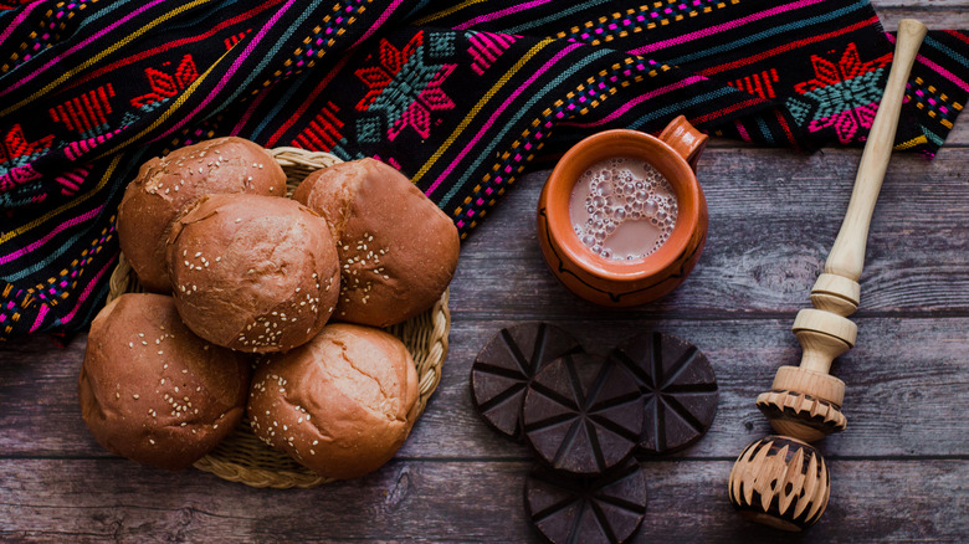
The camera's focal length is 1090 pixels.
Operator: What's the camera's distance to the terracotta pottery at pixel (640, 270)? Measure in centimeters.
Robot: Its depth is about 68.1 centimeters.
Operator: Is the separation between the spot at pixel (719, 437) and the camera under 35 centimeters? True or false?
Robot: false
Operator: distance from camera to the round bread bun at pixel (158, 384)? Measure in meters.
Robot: That's 0.651 meters.
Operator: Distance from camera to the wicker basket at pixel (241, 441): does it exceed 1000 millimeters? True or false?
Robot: false
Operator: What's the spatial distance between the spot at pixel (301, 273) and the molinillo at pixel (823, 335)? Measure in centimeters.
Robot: My estimate is 33.1 centimeters.
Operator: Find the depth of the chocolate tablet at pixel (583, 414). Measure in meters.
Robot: Approximately 0.709 meters.
